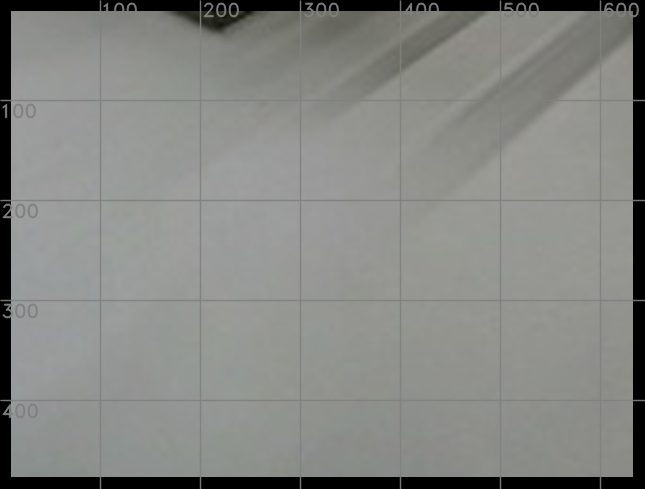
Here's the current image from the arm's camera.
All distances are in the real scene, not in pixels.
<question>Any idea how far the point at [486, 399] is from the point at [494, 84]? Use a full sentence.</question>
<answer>Measured in 3D, the distance from the point at [486, 399] to the point at [494, 84] is 10.7 cm.</answer>
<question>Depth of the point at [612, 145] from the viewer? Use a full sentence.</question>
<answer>The z-distance from the camera to the point at [612, 145] is 21.4 cm.</answer>
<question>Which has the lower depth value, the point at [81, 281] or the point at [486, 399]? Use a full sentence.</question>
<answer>Comparing the point at [81, 281] and the point at [486, 399], the smaller distance from the camera belongs to the point at [486, 399].</answer>
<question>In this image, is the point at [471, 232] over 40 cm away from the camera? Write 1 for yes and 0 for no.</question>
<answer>0</answer>
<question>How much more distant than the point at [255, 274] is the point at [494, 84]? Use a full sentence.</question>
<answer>The point at [494, 84] is more remote from the camera than the point at [255, 274] by 4.9 cm.</answer>
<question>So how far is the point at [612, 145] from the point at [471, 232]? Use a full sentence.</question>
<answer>distance from the point at [612, 145] to the point at [471, 232] is roughly 5.0 cm</answer>
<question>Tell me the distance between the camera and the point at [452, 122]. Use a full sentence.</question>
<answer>The camera sees the point at [452, 122] at a depth of 22.3 cm.</answer>
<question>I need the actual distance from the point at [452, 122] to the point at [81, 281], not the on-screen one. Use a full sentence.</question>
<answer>The estimated distance from the point at [81, 281] to the point at [452, 122] is 10.6 cm.</answer>
